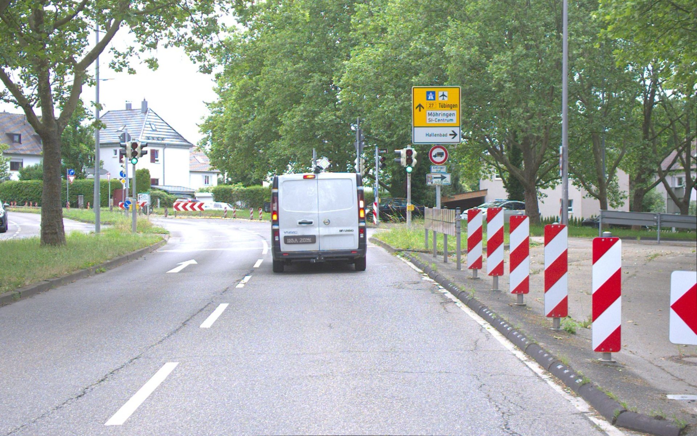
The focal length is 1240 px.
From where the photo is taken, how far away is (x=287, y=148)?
77.9m

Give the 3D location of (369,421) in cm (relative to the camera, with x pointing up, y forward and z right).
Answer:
(-143, 859, 16)

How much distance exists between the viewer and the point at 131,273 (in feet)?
83.7

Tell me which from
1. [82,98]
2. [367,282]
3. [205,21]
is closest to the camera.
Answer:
[367,282]

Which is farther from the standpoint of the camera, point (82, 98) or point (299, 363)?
point (82, 98)

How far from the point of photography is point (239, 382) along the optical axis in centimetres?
1041

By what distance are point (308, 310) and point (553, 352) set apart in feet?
19.1

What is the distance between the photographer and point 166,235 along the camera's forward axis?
41017mm

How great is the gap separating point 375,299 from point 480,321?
3209mm

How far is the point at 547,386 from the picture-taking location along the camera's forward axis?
10467 mm

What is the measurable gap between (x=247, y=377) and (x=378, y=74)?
1838 inches

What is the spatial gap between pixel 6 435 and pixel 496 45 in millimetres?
47578

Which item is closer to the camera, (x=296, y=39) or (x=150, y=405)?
(x=150, y=405)

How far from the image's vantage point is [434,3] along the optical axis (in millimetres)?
59125

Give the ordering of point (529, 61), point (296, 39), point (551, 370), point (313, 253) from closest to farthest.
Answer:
point (551, 370), point (313, 253), point (529, 61), point (296, 39)

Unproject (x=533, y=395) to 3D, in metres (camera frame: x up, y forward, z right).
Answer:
(-1.42, 9.72, 1.46)

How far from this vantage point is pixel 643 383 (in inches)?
404

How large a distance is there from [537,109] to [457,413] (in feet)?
162

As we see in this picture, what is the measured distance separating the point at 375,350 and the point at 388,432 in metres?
4.29

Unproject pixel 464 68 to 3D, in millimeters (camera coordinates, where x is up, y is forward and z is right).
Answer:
(6073, 52577, 5018)

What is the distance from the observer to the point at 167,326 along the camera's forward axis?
15.1 meters

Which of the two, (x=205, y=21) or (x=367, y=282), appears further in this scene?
(x=205, y=21)

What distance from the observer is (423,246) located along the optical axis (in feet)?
103
